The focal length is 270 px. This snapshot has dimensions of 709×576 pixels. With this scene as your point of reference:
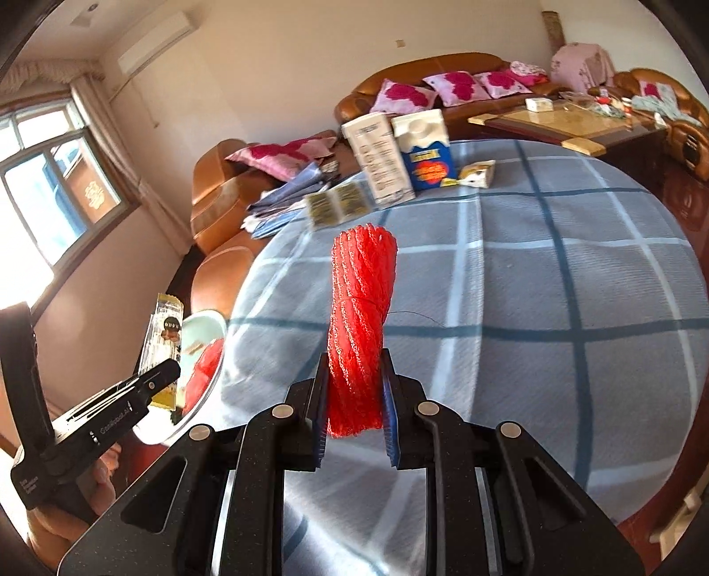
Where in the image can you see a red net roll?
(359, 328)

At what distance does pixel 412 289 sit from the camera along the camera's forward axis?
0.805ft

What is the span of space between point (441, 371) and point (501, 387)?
45 mm

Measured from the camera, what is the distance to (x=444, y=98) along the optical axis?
177.5cm

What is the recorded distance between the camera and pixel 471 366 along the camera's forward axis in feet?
0.55

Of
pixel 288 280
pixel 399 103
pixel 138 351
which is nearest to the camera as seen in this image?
pixel 288 280

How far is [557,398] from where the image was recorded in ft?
0.40

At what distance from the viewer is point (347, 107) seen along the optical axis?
2017mm

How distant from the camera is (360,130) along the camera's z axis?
0.30 metres

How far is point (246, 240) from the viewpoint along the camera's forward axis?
1.09 metres

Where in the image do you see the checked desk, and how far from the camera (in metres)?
[554, 310], 0.168 metres

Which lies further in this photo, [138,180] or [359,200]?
[138,180]

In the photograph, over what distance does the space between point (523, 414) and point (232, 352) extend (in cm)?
26.2

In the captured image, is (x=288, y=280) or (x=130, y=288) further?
(x=130, y=288)

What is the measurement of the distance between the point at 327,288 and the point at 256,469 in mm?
247

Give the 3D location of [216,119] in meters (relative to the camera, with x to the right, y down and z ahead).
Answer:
(-1.289, -1.642, 2.013)

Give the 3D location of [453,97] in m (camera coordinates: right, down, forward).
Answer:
(0.848, -1.590, 1.725)

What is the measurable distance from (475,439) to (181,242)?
2.91m

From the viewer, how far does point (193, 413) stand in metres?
0.24
